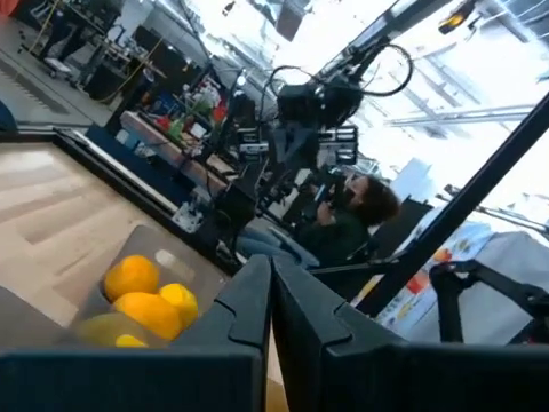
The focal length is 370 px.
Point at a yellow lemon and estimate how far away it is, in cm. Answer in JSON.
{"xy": [182, 298], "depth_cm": 45.0}
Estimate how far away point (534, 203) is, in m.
3.996
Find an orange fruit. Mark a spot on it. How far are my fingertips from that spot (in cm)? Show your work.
Where the fingertips would meet: at (273, 274), depth: about 11.0 cm
Orange fruit: at (130, 276), depth: about 41.6 cm
Ahead = object depth - fingertip depth = 41.6 - 11.0 = 30.6 cm
Right of the fingertips: about -13.2 cm
Down from the fingertips: about 5.6 cm
Total distance = sqrt(ahead^2 + right^2 + down^2) = sqrt(30.6^2 + (-13.2)^2 + 5.6^2) = 33.8 cm
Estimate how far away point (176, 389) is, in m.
0.035
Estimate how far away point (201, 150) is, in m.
1.961
